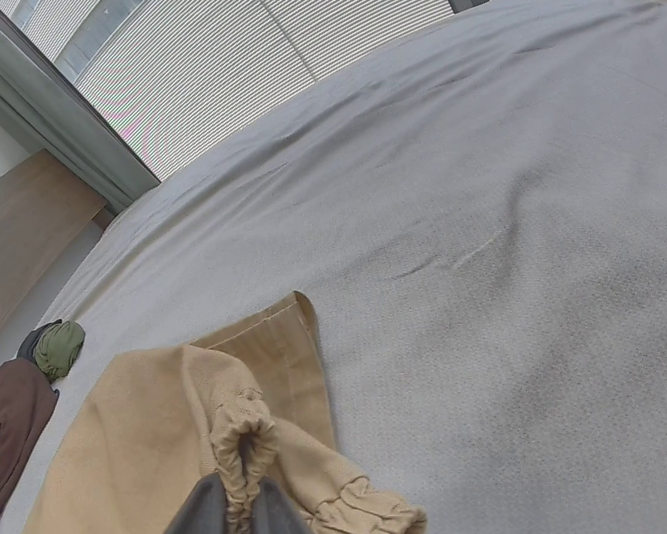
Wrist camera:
range to the spot at pixel <175, 232> ... 47.6 cm
camera range gap the spot at pixel <117, 137> over the spot at pixel <313, 175> ... 70.7 cm
the spot at pixel <147, 336> depth from viewpoint ... 28.4 cm
the spot at pixel <507, 270> camera depth ... 15.9 cm
